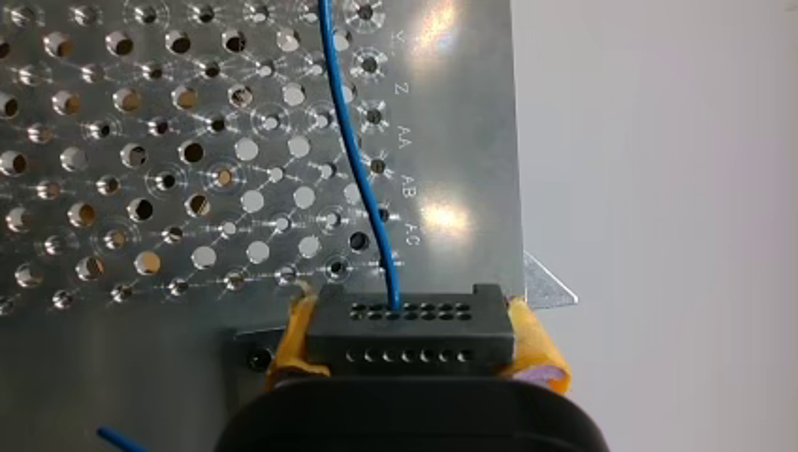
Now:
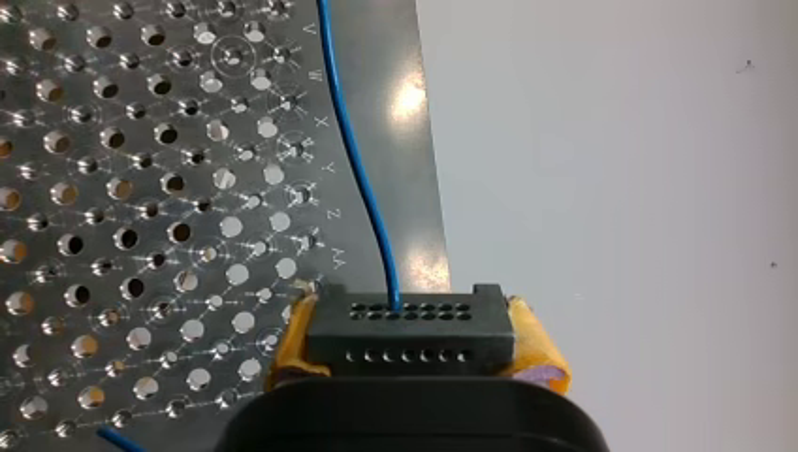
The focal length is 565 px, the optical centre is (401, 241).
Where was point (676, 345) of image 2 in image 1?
[740, 258]
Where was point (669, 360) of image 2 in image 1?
[731, 273]
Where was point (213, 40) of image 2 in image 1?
out of view
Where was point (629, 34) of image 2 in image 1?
out of view
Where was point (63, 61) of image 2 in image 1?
out of view
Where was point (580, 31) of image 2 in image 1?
out of view
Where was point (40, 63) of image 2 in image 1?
out of view
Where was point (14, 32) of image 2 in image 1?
out of view
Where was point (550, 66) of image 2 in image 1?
out of view
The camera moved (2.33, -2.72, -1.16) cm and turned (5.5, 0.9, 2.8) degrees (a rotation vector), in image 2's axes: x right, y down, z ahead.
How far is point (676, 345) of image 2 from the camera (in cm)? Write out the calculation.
Same point in image 1: (740, 258)
Lens distortion: small
Corrected for the turn = (740, 258) rotated by (-5.5, -0.9, -2.8) degrees = (732, 296)
Parallax in x = 732 − 676 = 56 px
Pixels from centre = 732 − 401 = 331 px
Depth = (focal length × move right − pixels from centre × move ahead) ÷ parallax = (565 × 2.33 − 331 × (-1.16)) ÷ 56 = (1316.45 − (-383.96)) ÷ 56 = 1700.41 ÷ 56 = 30.4 cm
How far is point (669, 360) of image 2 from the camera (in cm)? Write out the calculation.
Same point in image 1: (731, 273)
Lens distortion: small
Corrected for the turn = (731, 273) rotated by (-5.5, -0.9, -2.8) degrees = (724, 311)
Parallax in x = 724 − 669 = 55 px
Pixels from centre = 724 − 401 = 323 px
Depth = (focal length × move right − pixels from centre × move ahead) ÷ parallax = (565 × 2.33 − 323 × (-1.16)) ÷ 55 = (1316.45 − (-374.68)) ÷ 55 = 1691.13 ÷ 55 = 30.7 cm
